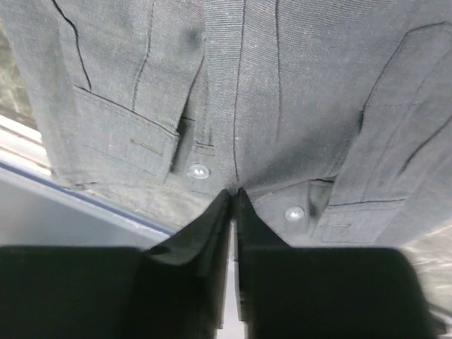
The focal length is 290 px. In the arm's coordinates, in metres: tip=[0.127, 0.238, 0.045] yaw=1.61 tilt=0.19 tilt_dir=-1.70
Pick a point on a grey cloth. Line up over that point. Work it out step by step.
Grey cloth: at (321, 97)
Spot straight below the gripper: (233, 195)
Error right in the image ≈ 0.035 m
Error up in the image ≈ 0.049 m
Image right, in the arm's axes = (cos(yaw), sin(yaw)) = (cos(1.61), sin(1.61)) = (-0.039, 0.999)
Image up, in the arm's axes = (-sin(yaw), cos(yaw)) = (-0.999, -0.039)
Move = error right · image right + error up · image up = 0.035 · (-0.039, 0.999) + 0.049 · (-0.999, -0.039) = (-0.050, 0.033) m
New position = tip + move = (0.127, 0.238) + (-0.050, 0.033) = (0.077, 0.271) m
Distance to move = √((-0.050)² + 0.033²) = 0.060 m
Lined up already (within 0.02 m)? 0.060 ≥ 0.02, so no
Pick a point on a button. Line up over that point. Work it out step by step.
Button: at (197, 171)
Spot straight below the gripper: (233, 195)
Error right in the image ≈ -0.030 m
Error up in the image ≈ -0.017 m (as if seen from straight overhead; perspective puts the point's pixel above the landing spot)
Image right, in the arm's axes = (cos(yaw), sin(yaw)) = (cos(1.61), sin(1.61)) = (-0.039, 0.999)
Image up, in the arm's axes = (-sin(yaw), cos(yaw)) = (-0.999, -0.039)
Move = error right · image right + error up · image up = -0.030 · (-0.039, 0.999) + (-0.017) · (-0.999, -0.039) = (0.018, -0.029) m
New position = tip + move = (0.127, 0.238) + (0.018, -0.029) = (0.145, 0.209) m
Distance to move = √(0.018² + (-0.029)²) = 0.034 m
Lined up already (within 0.02 m)? 0.034 ≥ 0.02, so no
